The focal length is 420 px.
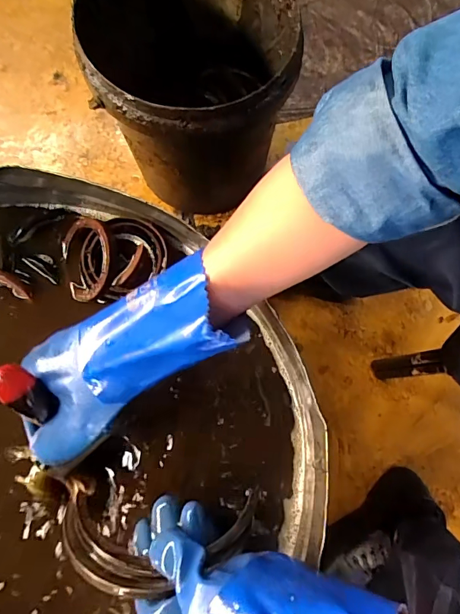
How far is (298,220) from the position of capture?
10.69 inches

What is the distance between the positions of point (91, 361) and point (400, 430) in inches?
23.19

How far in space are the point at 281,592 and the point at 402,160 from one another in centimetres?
29.4

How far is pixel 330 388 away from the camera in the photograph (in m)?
0.73

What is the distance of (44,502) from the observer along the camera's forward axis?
0.43 meters

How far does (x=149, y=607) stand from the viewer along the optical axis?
1.137 feet

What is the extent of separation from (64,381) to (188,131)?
32.2 cm

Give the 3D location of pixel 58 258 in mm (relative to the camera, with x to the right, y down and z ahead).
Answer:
(-188, -56, 470)

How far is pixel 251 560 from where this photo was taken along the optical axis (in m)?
0.34

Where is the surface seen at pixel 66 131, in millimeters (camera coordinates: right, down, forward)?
(-322, -349, 815)

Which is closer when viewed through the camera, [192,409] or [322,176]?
[322,176]

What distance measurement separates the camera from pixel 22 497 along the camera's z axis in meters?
0.42

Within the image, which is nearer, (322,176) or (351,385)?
(322,176)

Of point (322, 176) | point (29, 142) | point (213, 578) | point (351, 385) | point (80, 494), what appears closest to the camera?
point (322, 176)

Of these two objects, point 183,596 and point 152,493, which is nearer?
point 183,596

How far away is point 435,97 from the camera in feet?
0.67

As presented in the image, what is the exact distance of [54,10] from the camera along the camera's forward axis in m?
0.83

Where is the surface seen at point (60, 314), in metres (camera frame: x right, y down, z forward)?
(-0.178, 0.005, 0.460)

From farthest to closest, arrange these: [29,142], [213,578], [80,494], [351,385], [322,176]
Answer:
[29,142] > [351,385] > [80,494] > [213,578] > [322,176]

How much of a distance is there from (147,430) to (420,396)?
50.4 centimetres

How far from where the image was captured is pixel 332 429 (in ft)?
2.34

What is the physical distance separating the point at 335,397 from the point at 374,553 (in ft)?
0.73

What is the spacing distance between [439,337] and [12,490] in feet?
2.26
